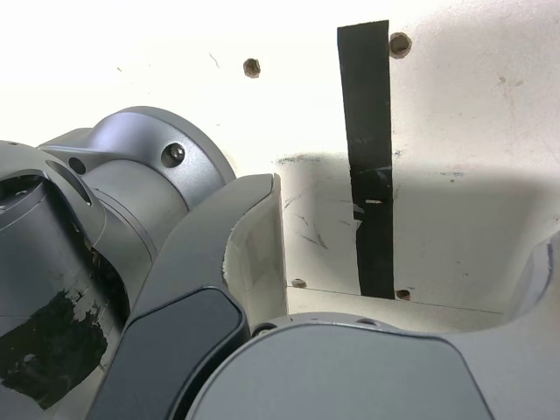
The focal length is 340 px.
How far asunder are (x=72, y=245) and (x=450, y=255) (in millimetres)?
174

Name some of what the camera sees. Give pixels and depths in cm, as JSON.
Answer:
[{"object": "straight black tape strip", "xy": [370, 157], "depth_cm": 16.2}]

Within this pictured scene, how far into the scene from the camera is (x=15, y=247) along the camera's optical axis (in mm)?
110

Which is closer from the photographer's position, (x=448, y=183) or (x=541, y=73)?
(x=541, y=73)

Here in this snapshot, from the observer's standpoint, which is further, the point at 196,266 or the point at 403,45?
the point at 403,45

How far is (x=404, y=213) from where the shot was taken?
0.172m

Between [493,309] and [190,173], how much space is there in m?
0.181

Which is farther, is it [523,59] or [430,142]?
[430,142]

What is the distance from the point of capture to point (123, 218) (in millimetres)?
155

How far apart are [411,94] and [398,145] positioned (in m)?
0.023

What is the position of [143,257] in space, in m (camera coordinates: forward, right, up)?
(0.159, -0.063, -0.022)

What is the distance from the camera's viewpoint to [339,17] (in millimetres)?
135

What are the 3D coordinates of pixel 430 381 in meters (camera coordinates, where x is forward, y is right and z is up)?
(0.051, 0.023, -0.026)

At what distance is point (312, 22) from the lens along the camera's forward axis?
13.9 cm

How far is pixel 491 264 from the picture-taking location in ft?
0.561

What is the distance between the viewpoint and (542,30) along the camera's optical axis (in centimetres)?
11.7

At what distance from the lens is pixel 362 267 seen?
200 millimetres

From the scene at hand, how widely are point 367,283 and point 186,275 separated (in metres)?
0.150
